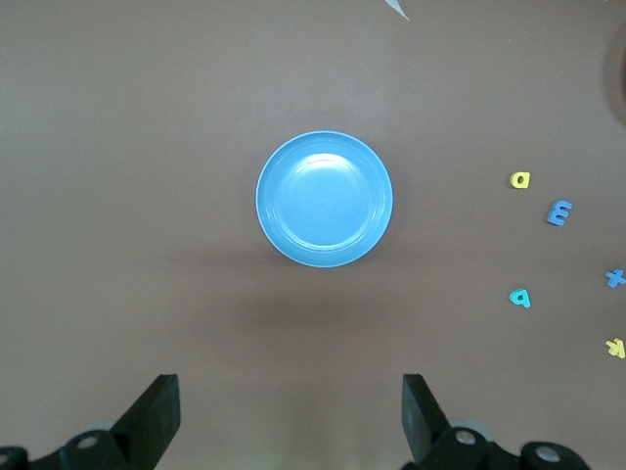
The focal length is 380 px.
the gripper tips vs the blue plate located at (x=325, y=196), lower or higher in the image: Lower.
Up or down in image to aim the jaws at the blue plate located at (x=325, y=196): Up.
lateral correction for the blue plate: Right.
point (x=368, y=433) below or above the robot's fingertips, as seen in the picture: Below.
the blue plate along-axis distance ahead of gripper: 41 cm.
